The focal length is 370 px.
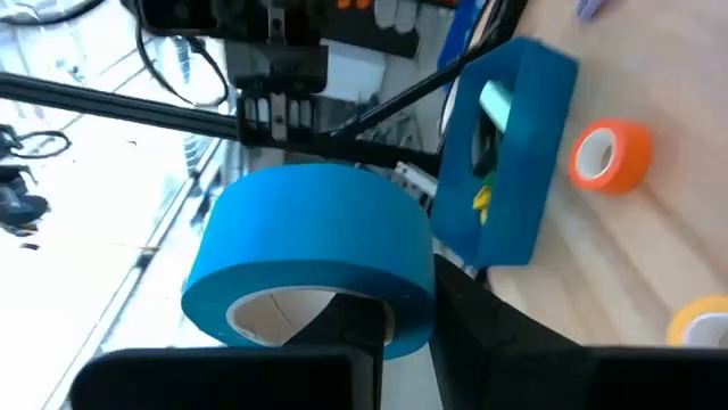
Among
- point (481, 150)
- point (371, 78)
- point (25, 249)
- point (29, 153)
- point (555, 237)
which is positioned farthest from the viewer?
point (371, 78)

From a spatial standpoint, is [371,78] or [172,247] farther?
[371,78]

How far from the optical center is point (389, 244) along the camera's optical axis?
0.260ft

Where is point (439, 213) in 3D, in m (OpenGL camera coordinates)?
(0.115, -0.009, -0.570)

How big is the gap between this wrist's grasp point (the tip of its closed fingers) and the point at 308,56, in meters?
0.165

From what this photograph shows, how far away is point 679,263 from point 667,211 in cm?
3.9

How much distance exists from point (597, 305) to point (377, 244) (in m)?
0.317

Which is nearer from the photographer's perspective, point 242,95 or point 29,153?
point 242,95

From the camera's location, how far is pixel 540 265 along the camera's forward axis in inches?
15.71

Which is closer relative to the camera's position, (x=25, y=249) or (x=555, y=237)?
(x=555, y=237)

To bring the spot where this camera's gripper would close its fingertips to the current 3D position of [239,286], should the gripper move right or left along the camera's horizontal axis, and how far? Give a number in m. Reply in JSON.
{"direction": "left", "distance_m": 0.038}

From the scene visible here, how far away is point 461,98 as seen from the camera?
20.94 inches

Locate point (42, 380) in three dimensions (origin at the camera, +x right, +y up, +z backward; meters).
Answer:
(-2.027, -1.087, -2.301)

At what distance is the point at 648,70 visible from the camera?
0.984 feet

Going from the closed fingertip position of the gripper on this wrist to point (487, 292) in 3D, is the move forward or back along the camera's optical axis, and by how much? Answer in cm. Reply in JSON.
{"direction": "back", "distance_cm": 3.0}

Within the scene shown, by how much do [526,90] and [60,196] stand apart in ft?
10.618

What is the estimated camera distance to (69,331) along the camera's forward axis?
8.183 ft

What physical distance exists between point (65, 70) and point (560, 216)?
3533 millimetres

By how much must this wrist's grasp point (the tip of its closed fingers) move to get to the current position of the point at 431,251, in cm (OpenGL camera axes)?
(0.6, 0.8, 1.7)

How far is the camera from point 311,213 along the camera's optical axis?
0.079 m

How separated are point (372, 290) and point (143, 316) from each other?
3.243 m

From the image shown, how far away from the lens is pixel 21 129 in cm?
219.9

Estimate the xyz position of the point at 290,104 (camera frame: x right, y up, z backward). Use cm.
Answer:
(-5.0, 7.0, -24.9)

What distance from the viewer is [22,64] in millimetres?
2424

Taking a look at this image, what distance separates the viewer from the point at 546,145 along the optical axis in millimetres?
393

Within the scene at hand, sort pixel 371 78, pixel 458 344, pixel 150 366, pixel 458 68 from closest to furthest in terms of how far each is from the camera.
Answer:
pixel 150 366
pixel 458 344
pixel 458 68
pixel 371 78

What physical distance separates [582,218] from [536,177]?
0.228ft
